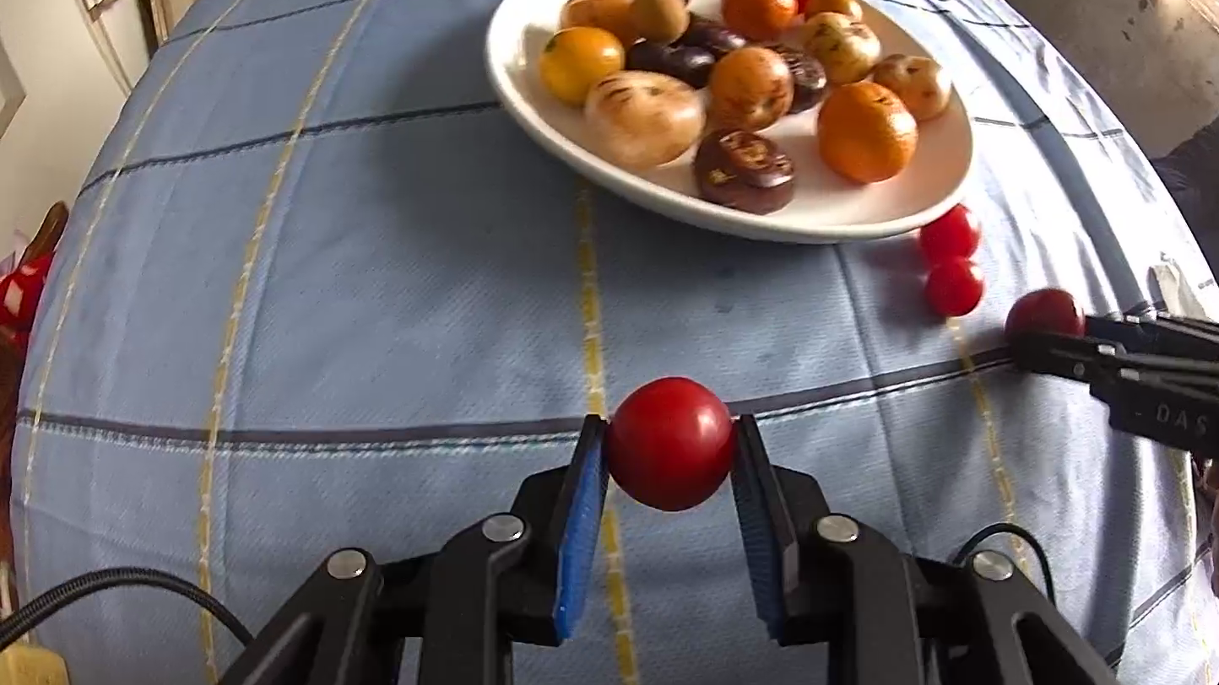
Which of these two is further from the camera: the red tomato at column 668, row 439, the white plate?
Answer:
Farther: the white plate
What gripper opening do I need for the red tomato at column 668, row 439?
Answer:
2.8 cm or so.
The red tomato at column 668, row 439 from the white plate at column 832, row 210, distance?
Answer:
Best guess: 14.6 cm.
